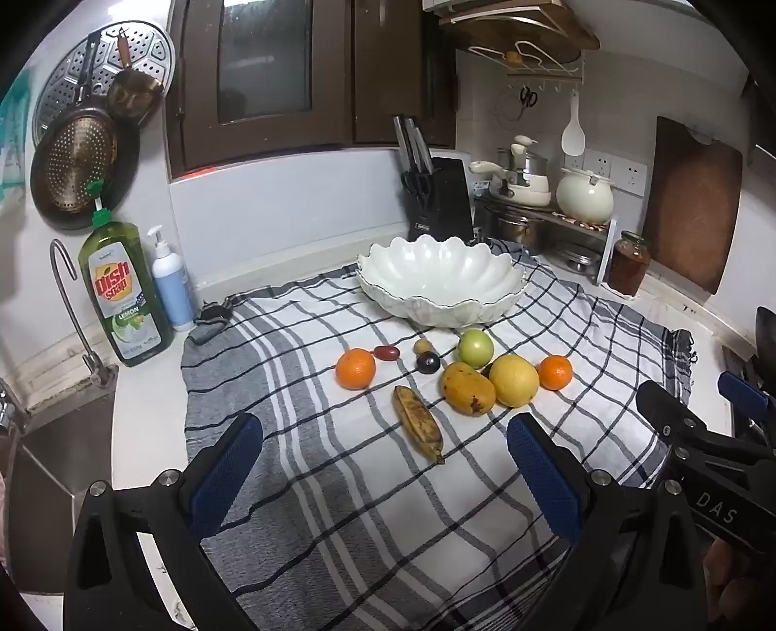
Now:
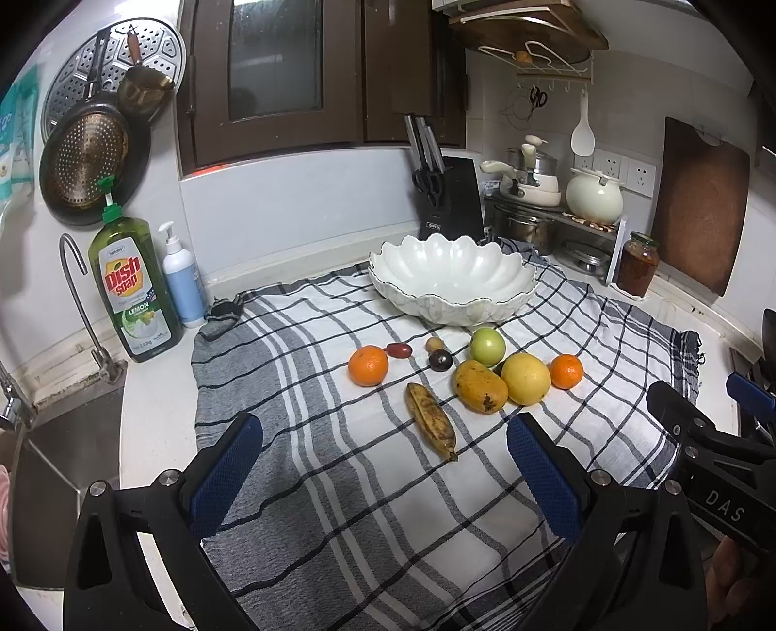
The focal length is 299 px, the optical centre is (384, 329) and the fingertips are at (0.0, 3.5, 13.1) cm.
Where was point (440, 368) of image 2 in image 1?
[427, 370]
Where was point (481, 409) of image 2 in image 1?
[469, 412]
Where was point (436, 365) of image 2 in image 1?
[424, 367]
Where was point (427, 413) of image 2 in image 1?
[414, 416]
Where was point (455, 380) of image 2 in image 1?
[443, 383]
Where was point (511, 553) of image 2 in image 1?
[500, 555]
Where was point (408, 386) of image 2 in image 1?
[395, 389]
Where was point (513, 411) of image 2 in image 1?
[501, 413]
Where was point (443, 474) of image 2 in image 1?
[430, 478]
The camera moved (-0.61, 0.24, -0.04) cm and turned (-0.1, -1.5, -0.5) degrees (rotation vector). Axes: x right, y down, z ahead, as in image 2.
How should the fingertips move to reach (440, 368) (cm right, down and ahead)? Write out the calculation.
Same point in image 1: (427, 370)
Lens distortion: small
Without the rotation = (427, 370) rotated by (0.1, 1.5, 0.5) degrees = (435, 370)
Disparity in x = 435 − 440 = -5 px, too small to triangulate
Depth ≈ 35.4 cm
Right of the camera = (x − centre x) × depth / focal length = (440 − 384) × 35.4 / 299 = 6.6 cm
Down from the camera = (y − centre y) × depth / focal length = (368 − 329) × 35.4 / 299 = 4.6 cm
From the fingertips = (right, down, depth) − fingertips = (6.6, 4.6, 35.4) − (0.0, 3.5, 13.1) = (6.6, 1.1, 22.3) cm
Between the fingers? no
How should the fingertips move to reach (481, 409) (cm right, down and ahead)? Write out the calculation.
Same point in image 1: (469, 412)
Lens distortion: small
Without the rotation = (469, 412) rotated by (0.1, 1.5, 0.5) degrees = (477, 413)
Disparity in x = 477 − 481 = -4 px, too small to triangulate
Depth ≈ 29.0 cm
Right of the camera ≈ 10.1 cm
Down from the camera ≈ 8.3 cm
From the fingertips = (right, down, depth) − fingertips = (10.1, 8.3, 29.0) − (0.0, 3.5, 13.1) = (10.1, 4.8, 15.9) cm
Between the fingers? no
